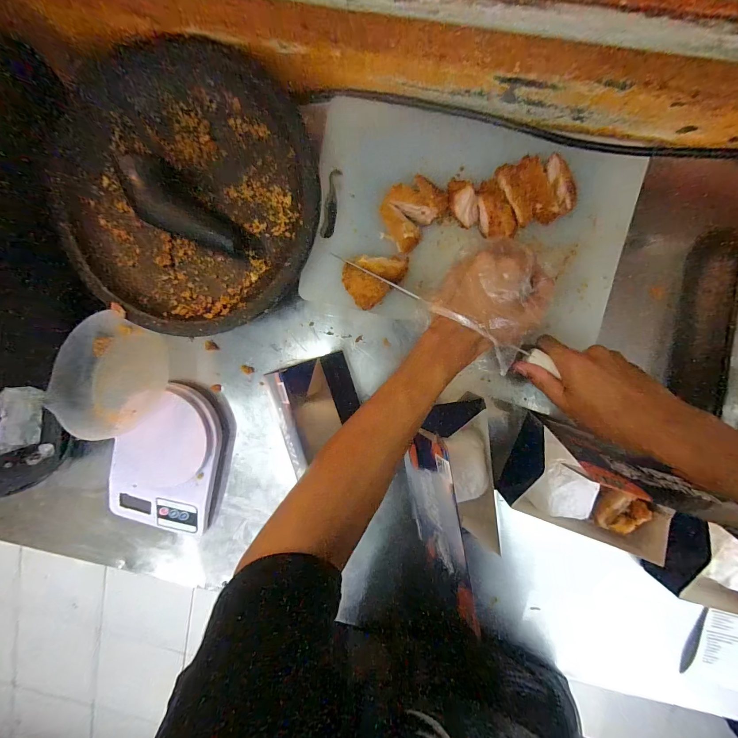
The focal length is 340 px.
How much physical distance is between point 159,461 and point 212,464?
6.8 centimetres

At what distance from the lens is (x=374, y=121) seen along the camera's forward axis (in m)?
0.388

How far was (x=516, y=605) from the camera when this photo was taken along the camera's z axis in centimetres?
45.3

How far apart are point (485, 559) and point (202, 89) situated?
666 mm

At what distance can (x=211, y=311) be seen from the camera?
389 mm

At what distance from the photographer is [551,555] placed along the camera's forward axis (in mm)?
894

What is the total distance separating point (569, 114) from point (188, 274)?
0.455 meters

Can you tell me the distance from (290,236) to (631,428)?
0.376 meters

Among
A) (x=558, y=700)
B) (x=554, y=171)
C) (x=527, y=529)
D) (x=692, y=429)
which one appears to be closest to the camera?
(x=692, y=429)

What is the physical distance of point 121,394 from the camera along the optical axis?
1.473 ft

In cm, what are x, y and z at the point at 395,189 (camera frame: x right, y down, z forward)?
(3.0, -20.0, 38.1)

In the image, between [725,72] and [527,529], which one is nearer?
[725,72]

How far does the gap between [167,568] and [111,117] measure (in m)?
0.575

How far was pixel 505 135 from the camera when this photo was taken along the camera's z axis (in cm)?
37.3

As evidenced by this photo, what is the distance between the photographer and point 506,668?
16.53 inches

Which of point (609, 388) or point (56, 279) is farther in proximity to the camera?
point (56, 279)

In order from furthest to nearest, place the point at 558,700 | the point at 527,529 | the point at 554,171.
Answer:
the point at 527,529, the point at 558,700, the point at 554,171

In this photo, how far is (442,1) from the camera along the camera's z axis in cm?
24.6

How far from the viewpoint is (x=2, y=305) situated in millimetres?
357

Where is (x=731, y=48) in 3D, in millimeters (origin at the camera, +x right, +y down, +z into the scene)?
(252, -223, 238)

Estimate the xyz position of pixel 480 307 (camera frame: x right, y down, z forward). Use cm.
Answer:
(10.0, -5.6, 30.9)

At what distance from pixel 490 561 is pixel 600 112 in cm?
54.6
